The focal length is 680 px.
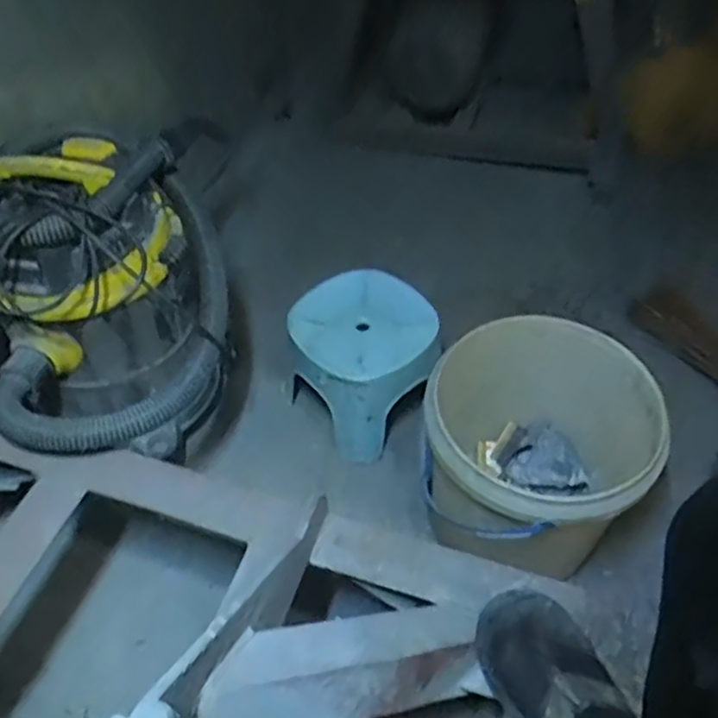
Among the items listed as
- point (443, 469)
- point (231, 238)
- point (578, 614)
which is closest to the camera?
point (578, 614)

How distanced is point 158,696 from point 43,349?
1.890 ft

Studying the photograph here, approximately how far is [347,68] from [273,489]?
0.949 metres

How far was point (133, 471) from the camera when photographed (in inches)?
30.39

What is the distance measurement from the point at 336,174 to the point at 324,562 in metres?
1.097

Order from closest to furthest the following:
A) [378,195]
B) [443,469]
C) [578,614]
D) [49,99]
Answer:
[578,614] → [443,469] → [49,99] → [378,195]

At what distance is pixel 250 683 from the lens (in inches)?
20.16

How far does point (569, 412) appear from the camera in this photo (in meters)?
0.944

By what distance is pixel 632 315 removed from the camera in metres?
1.168

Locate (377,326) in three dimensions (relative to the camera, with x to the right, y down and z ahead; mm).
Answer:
(28, -49, 1032)

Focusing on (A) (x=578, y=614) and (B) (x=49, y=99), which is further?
(B) (x=49, y=99)

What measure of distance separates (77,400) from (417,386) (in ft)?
1.669

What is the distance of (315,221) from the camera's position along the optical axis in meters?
1.649

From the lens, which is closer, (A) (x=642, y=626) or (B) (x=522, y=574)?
(B) (x=522, y=574)

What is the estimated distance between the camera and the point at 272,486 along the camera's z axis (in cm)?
107.0

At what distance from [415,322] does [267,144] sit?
32.14 inches

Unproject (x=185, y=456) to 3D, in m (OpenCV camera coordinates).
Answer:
(-0.274, 0.155, 1.082)

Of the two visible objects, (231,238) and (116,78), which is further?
(231,238)

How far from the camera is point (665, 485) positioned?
0.976 m

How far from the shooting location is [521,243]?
1.477 m

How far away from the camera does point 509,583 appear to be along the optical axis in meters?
0.687

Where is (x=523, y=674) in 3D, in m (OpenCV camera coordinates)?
(0.144, 0.276, 0.597)

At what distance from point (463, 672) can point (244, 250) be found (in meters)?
0.993
